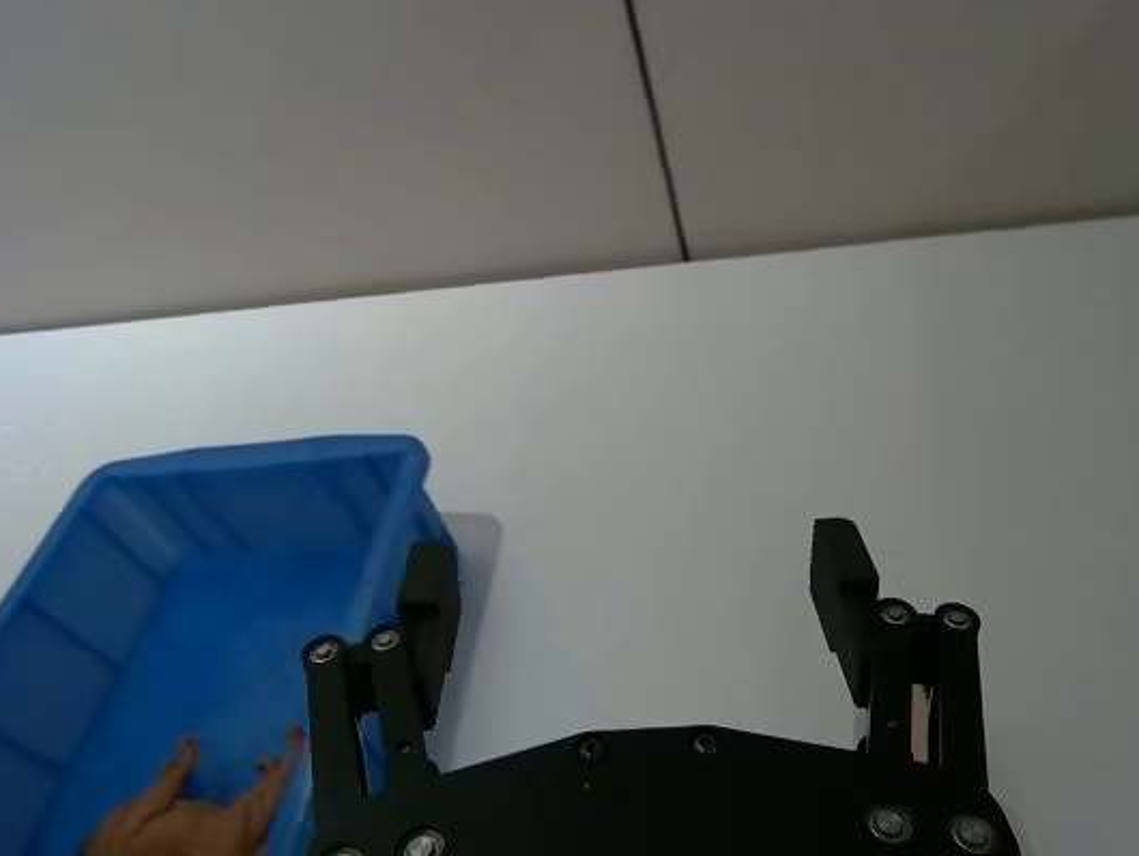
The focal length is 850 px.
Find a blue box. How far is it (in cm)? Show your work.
Position in the image: (155, 624)
Edge pixels: (46, 539), (283, 742)
Span in the image = sqrt((283 - 46)^2 + (742 - 539)^2) = 312 px
Real span ≈ 14.0 cm
Distance = focal length * real span / span in the image = 850 * 14.0 / 312 = 38.1 cm
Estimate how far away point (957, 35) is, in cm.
41.9
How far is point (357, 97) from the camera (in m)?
0.496
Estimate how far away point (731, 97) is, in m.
0.461
